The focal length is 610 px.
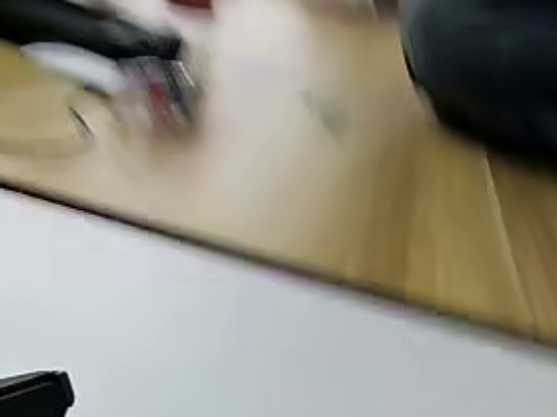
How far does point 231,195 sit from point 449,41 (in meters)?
0.364

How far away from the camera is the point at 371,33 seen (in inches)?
46.83

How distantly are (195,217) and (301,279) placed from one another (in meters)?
0.086

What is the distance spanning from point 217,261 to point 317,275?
0.058m

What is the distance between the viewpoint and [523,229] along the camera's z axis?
0.490m

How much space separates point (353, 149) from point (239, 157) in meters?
0.127

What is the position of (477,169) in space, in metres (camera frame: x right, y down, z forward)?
(0.198, -0.040, 0.609)

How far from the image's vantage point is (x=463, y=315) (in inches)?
13.56

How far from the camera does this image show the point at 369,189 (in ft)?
1.650

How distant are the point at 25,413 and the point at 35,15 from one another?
0.609 metres

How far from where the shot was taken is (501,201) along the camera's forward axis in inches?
21.38

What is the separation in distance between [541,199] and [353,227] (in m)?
0.243

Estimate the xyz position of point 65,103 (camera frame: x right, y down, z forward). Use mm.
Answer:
(-159, -74, 525)

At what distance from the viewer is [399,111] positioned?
29.13 inches

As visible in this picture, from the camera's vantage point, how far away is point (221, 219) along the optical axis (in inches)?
15.75

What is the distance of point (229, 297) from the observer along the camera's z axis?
31.0 centimetres

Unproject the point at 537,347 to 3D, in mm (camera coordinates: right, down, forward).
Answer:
(148, 77, 325)

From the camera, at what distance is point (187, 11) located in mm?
783
